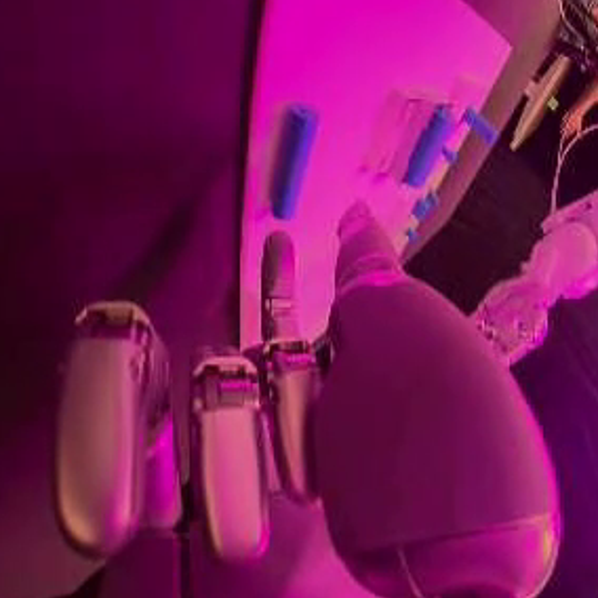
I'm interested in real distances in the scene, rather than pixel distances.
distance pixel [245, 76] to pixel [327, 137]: 68mm.
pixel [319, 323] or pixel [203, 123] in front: Pixel [203, 123].
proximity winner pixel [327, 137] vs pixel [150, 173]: Pixel [150, 173].
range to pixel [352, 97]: 148mm.
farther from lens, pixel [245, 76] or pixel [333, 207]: Pixel [333, 207].
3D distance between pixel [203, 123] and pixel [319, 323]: 296mm.
